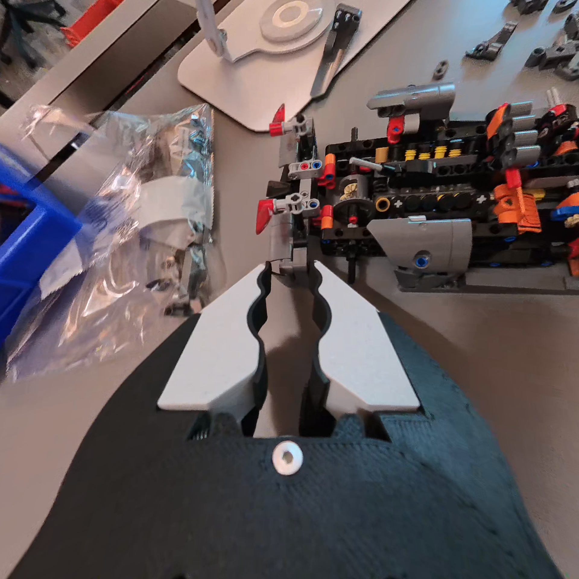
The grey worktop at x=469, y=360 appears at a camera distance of 0.138 m.
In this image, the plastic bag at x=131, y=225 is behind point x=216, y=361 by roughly 0.111 m.
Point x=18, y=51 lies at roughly 2.097 m from the camera.
